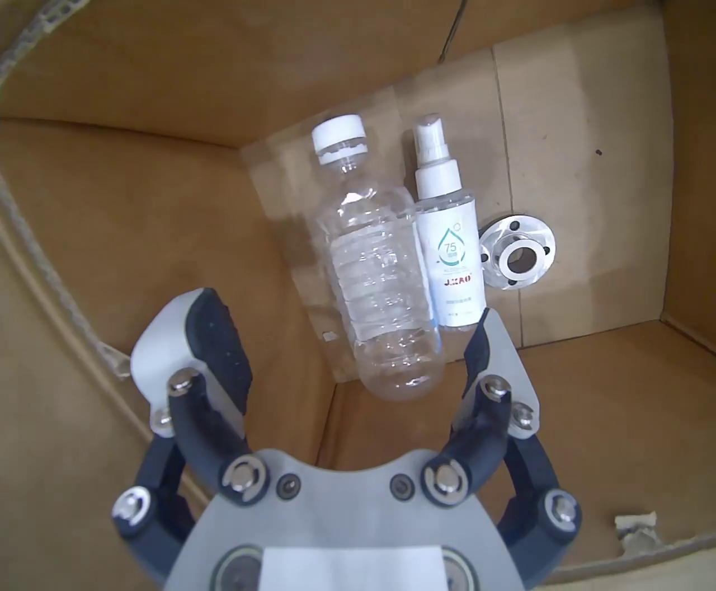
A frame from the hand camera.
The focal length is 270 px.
Which one is farther, camera-wise: the spot at pixel (x=604, y=275) or the spot at pixel (x=290, y=116)?
Answer:
the spot at pixel (x=604, y=275)
distance camera the spot at pixel (x=409, y=111)
No need to be exact.
Answer:
about 17 cm
Measure the straight-line distance from the spot at pixel (x=604, y=275) to the spot at pixel (x=192, y=385). No need to be exact.
Answer:
about 28 cm
Can you estimate how far the spot at pixel (x=290, y=116) is from the spot at pixel (x=122, y=139)? No need to be exact.
Answer:
about 10 cm
Which is the more faraway one, the spot at pixel (x=507, y=27) or the spot at pixel (x=192, y=385)?
Answer:
the spot at pixel (x=507, y=27)
Looking from the camera, how much further away is the spot at pixel (x=122, y=139) than the spot at pixel (x=161, y=464)? No need to be exact.
Answer:
about 4 cm
